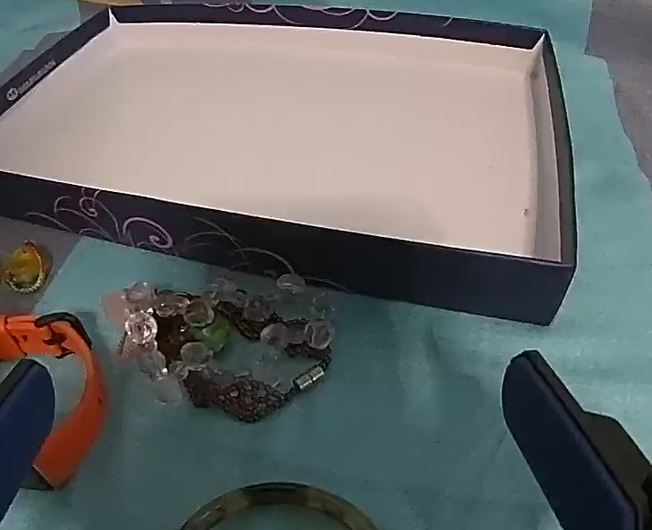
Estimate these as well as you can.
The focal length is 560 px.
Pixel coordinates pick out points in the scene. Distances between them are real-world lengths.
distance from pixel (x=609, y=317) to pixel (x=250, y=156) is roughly 175mm
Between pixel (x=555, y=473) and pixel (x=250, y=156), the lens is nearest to pixel (x=555, y=473).
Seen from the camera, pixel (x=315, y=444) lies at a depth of 164mm.
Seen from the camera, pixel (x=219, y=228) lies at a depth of 197mm.
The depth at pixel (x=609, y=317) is 188mm.
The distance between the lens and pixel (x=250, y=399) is 170mm.
